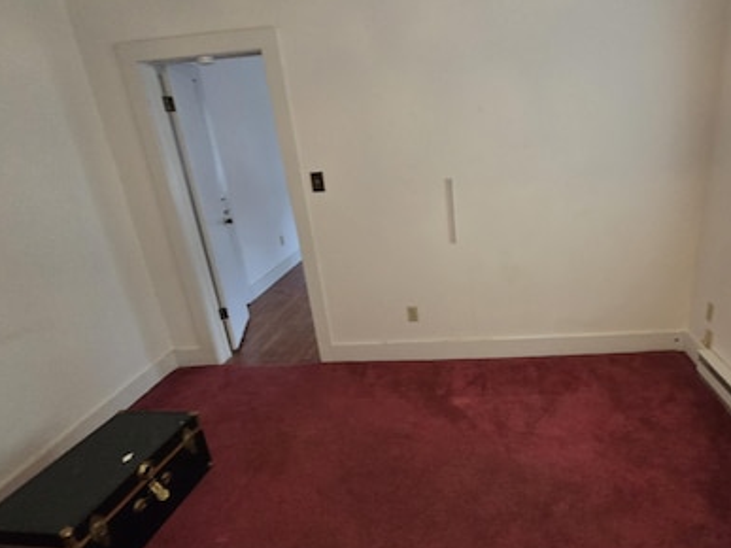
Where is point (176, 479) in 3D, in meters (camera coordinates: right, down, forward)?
(-0.84, 0.95, 2.30)

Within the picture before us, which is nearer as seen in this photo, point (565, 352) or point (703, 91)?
point (703, 91)

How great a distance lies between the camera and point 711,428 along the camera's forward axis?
2114 mm

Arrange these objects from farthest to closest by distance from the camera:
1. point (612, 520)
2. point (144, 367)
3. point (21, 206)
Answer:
point (144, 367), point (21, 206), point (612, 520)

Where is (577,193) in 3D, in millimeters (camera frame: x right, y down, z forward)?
(1307, -483, 2827)

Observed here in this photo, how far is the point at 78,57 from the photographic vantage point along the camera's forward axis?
334 centimetres

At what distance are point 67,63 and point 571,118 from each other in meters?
2.91

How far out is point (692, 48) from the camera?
2486 millimetres

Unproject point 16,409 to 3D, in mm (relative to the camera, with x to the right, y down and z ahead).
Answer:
(-1665, 688, 2643)

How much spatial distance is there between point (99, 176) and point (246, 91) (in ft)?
8.11

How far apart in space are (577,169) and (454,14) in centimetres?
110

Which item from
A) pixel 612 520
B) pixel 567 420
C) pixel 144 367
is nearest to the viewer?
pixel 612 520

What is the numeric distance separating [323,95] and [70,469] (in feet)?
7.52

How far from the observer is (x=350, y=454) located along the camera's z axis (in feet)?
8.08

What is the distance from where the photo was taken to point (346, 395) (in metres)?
3.04

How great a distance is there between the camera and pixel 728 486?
174 cm

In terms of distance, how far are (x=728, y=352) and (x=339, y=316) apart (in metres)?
2.43

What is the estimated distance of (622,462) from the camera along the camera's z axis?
201cm

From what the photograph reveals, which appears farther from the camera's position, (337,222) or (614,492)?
(337,222)

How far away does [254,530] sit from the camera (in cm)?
206

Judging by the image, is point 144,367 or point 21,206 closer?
point 21,206

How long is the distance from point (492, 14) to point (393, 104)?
718 mm

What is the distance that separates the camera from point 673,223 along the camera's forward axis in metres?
2.71
